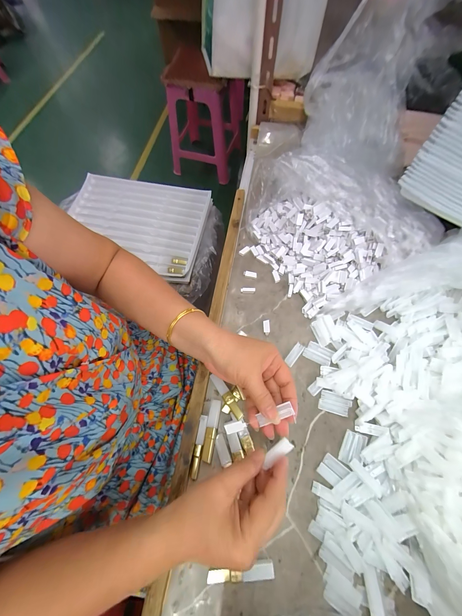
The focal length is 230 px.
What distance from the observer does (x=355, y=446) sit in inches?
12.42

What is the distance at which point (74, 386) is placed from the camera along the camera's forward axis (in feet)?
0.711

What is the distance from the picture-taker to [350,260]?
38.7 centimetres

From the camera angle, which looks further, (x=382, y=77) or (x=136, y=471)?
(x=382, y=77)

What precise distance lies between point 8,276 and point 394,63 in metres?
0.639

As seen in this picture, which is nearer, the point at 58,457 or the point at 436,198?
the point at 58,457

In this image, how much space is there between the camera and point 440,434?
28.1 centimetres

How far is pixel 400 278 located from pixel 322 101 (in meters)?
0.425

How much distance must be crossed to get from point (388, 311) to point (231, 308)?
26.3cm

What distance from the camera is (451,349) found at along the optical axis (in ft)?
1.105

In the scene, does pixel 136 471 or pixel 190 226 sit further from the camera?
pixel 190 226

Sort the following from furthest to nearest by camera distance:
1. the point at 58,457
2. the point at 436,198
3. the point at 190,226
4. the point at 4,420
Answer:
the point at 190,226 > the point at 436,198 > the point at 58,457 > the point at 4,420

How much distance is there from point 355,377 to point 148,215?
27.01 inches

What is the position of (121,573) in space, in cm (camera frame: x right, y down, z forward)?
(-9.6, 23.3, 20.3)

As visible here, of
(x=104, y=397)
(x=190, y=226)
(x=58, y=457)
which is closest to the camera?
(x=58, y=457)

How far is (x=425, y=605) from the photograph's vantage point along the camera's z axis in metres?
0.237

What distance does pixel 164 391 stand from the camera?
1.255ft

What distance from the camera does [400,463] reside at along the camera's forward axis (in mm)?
289

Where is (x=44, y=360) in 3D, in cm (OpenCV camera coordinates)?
(-15.0, 4.2, 18.6)

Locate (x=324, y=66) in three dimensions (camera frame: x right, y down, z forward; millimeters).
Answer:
(183, -471, 451)

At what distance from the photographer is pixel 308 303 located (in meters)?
0.396

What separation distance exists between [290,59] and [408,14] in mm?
235

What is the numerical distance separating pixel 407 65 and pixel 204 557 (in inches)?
30.29
